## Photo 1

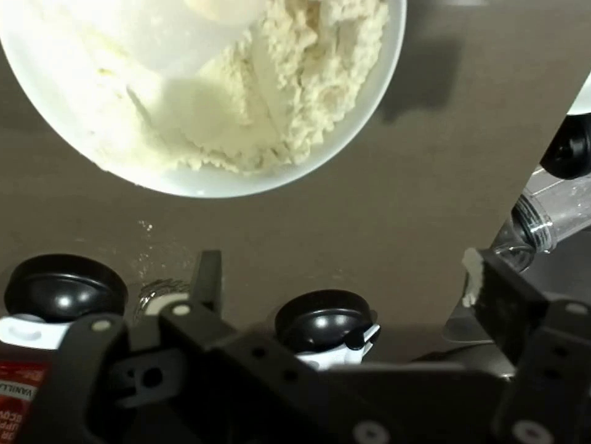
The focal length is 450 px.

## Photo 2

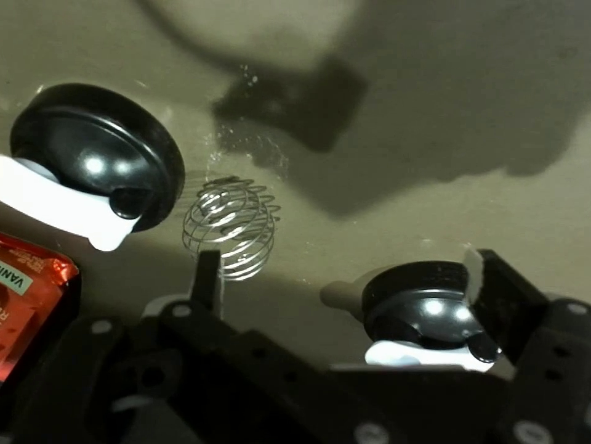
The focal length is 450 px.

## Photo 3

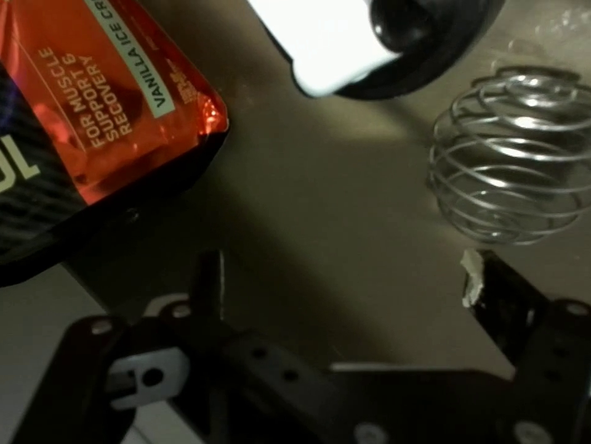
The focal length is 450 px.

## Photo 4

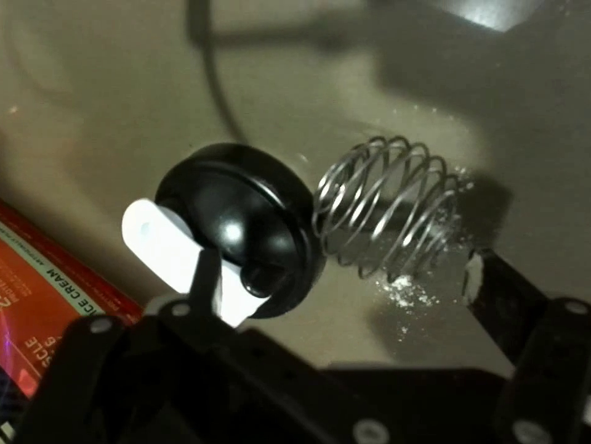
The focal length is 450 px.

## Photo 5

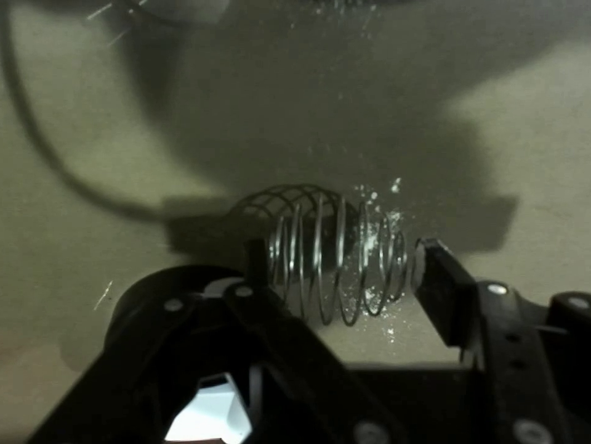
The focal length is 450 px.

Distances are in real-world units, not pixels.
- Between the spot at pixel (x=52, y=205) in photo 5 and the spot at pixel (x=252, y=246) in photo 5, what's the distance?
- Somewhere around 9.4 cm.
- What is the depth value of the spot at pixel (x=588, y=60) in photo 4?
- 15.2 cm, roughly.
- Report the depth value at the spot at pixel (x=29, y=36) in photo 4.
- Close to 24.2 cm.
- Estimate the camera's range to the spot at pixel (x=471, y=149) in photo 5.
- The depth is 18.9 cm.
